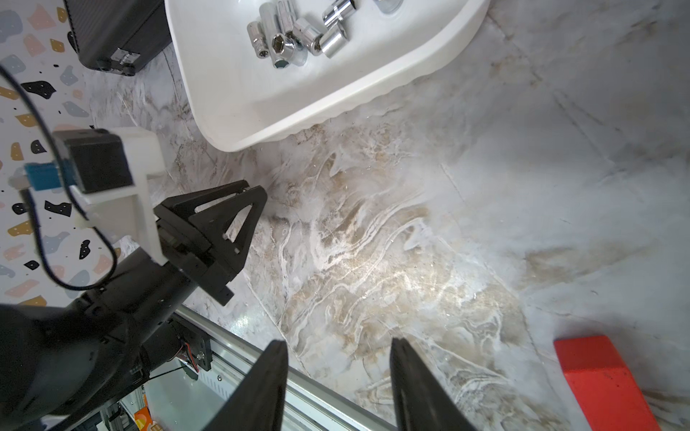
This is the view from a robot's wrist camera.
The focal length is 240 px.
Left/right offset of the black case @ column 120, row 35 with respect to the end effector? A rough figure will do. Answer in a sentence.
The arm's lateral step to align the jaws with the black case is 26 centimeters left.

Where's the chrome socket @ column 255, row 30 relative to you, gripper frame, all three ways? A rough figure will do. Answer in a sentence.
Relative to the jaws and in their own frame, the chrome socket @ column 255, row 30 is 8 centimeters left, 13 centimeters up and 22 centimeters forward.

how far up or down should you move the gripper, in its own frame, to line up on the black case? A rough figure will do. Answer in a sentence.
In the tool frame, the up-or-down offset from the tool line to the black case is 14 centimeters up.

